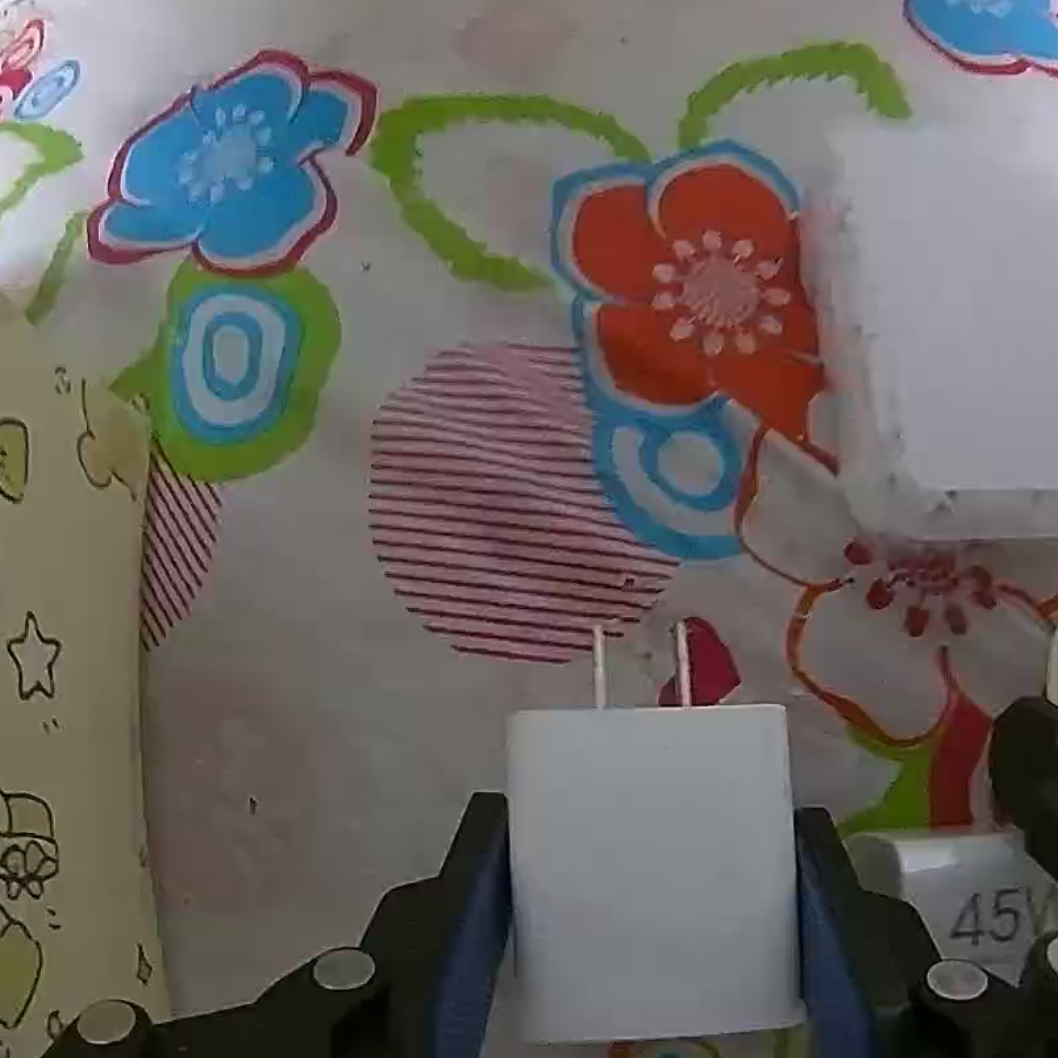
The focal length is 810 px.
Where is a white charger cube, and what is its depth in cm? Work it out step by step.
Position in the image: (652, 824)
Edge pixels: (513, 878), (795, 865)
Size in the image = √((795 − 513)² + (878 − 865)²) = 282 px
Actual size ≈ 3.7 cm
Distance from the camera = focal length × actual size ÷ size in the image = 810 × 3.7 ÷ 282 = 10.6 cm
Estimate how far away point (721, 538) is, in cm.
14.3
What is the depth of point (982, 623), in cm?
14.3
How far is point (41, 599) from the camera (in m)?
0.100
